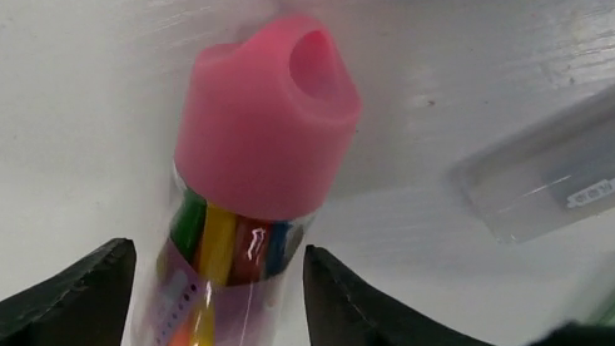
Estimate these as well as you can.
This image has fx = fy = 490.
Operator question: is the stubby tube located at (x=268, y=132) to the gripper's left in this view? No.
